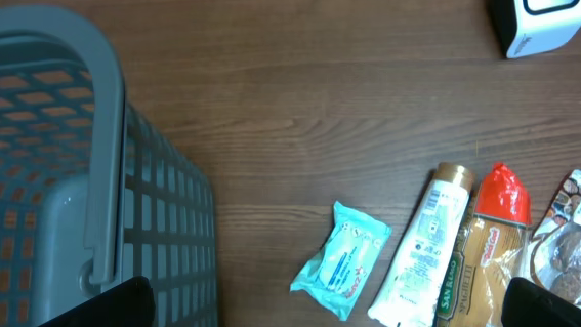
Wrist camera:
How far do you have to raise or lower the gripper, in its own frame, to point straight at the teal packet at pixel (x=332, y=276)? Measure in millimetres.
Shift 210 mm down.
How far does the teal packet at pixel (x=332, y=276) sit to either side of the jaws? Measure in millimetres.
11 mm to the right.
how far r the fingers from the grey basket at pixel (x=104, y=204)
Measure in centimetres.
I'd put it at 13.9 cm.
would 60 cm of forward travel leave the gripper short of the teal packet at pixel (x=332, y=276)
No
